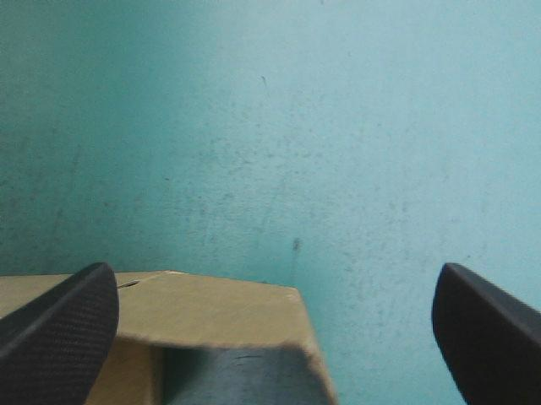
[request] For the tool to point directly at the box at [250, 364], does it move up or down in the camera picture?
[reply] Down
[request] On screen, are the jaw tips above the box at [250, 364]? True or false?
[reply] True
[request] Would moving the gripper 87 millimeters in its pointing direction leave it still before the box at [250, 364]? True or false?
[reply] True
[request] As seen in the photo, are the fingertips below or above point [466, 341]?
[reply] Above
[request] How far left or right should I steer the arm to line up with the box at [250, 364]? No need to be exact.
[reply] 16 millimeters to the left
